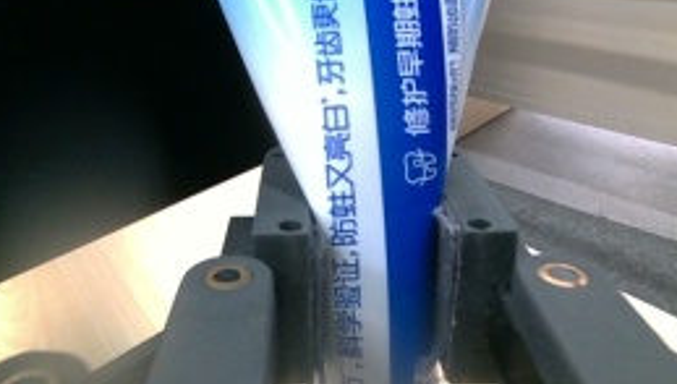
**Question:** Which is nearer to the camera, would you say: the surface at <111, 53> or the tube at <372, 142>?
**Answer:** The tube at <372, 142>.

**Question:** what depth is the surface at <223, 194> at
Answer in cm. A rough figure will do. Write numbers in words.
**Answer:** Sixty centimetres.

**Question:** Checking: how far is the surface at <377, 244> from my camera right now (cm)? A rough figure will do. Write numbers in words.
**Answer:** Eight centimetres.

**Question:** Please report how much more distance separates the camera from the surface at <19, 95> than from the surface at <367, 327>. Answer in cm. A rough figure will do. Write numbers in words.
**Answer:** One hundred one centimetres.

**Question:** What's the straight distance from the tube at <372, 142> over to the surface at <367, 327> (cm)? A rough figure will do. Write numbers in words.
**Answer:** Three centimetres.

